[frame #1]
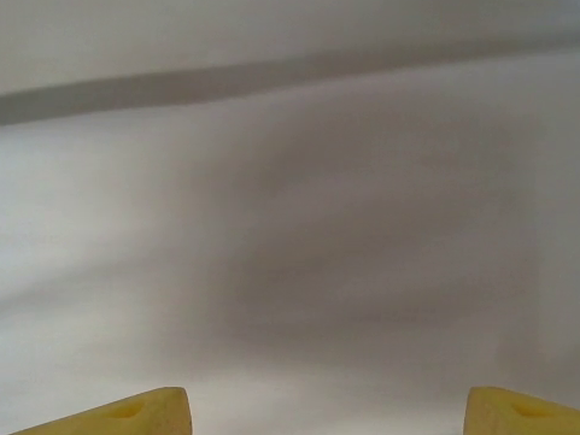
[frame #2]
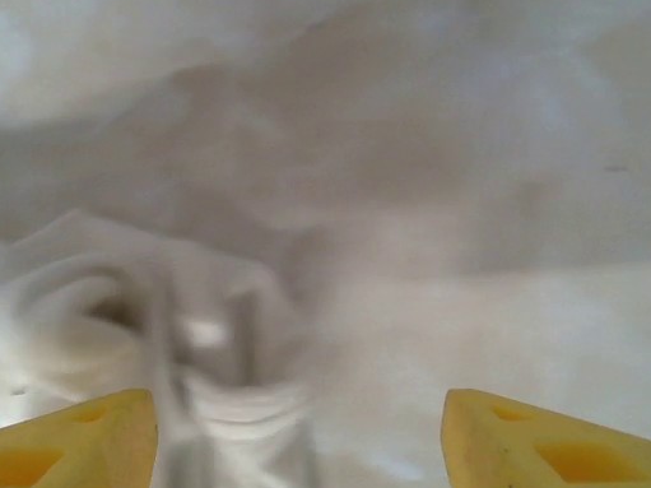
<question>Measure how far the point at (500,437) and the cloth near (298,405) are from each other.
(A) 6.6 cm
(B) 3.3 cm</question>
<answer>(A) 6.6 cm</answer>
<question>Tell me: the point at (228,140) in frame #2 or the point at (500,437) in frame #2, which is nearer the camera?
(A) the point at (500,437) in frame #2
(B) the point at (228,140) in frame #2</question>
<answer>(A) the point at (500,437) in frame #2</answer>
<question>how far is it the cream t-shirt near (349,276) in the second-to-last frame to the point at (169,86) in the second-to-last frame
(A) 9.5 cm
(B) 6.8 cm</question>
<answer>(B) 6.8 cm</answer>
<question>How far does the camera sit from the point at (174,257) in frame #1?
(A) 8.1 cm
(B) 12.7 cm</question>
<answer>(B) 12.7 cm</answer>
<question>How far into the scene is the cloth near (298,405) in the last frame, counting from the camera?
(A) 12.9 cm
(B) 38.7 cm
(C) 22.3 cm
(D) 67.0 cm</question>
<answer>(A) 12.9 cm</answer>
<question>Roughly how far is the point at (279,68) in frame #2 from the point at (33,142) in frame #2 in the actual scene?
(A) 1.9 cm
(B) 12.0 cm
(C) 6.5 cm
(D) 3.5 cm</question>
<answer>(C) 6.5 cm</answer>
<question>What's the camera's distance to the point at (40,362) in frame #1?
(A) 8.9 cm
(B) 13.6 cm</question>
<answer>(B) 13.6 cm</answer>
